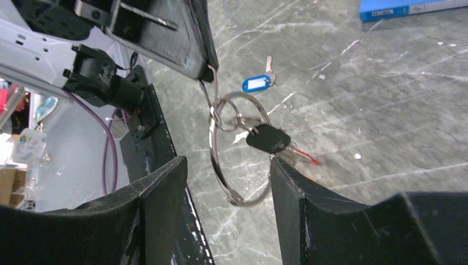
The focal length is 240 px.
the black-headed key real width (cm): 2
